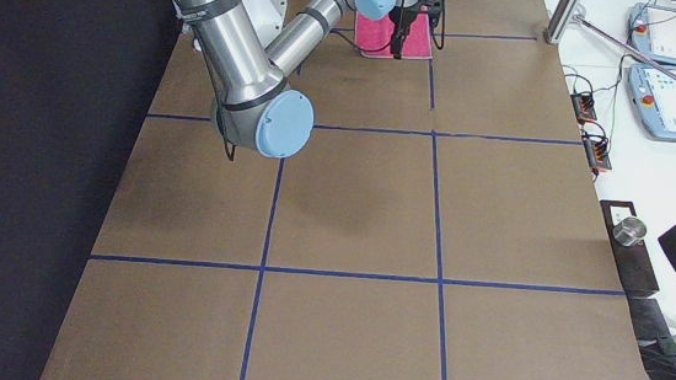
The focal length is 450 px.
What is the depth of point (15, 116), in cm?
87.8
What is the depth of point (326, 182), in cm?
114.8
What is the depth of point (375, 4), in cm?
93.3
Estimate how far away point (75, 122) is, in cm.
107.8
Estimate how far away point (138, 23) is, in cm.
136.3
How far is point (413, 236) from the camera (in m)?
1.067
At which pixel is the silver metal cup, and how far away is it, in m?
(629, 230), 1.094 m
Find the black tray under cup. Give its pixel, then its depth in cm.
(637, 272), 105.8 cm
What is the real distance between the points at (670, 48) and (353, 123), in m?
1.520
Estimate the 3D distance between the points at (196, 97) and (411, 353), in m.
0.884
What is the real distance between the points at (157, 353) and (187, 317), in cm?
8.3
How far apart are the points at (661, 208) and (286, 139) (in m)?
1.068
